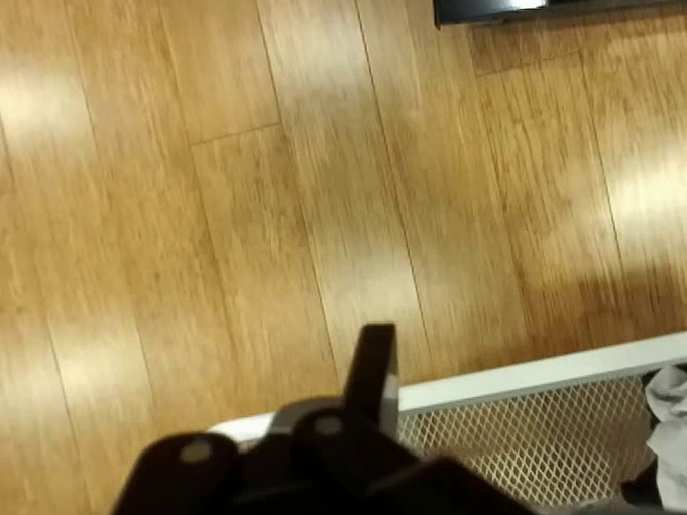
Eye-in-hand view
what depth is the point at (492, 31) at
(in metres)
0.956 m

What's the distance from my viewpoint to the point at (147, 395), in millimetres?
1137 mm

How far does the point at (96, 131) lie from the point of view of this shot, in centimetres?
113.4 cm

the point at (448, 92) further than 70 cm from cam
yes

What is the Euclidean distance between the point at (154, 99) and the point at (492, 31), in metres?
0.487 m

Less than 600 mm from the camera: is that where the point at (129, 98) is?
no

